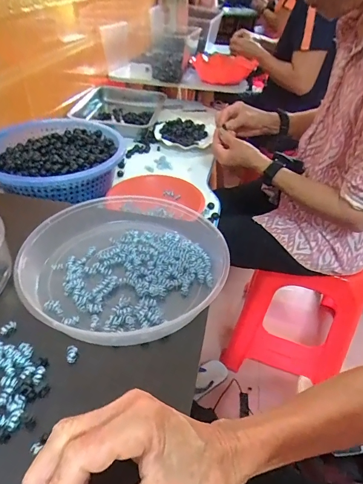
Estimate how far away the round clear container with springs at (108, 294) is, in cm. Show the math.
Endpoints: (13, 271), (228, 271)
Real size ≈ 26.1 cm
Size in the image = 228 - 13 = 215 px
Focal length ≈ 350 px
Distance from the camera = focal length · real size / size in the image = 350 · 26.1 / 215 = 42.5 cm
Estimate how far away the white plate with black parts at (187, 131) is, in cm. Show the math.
Endpoints: (153, 129), (212, 138)
Real size ≈ 16.7 cm
Size in the image = √((212 - 153)² + (138 - 129)²) = 60 px
Distance from the camera = focal length · real size / size in the image = 350 · 16.7 / 60 = 97.4 cm
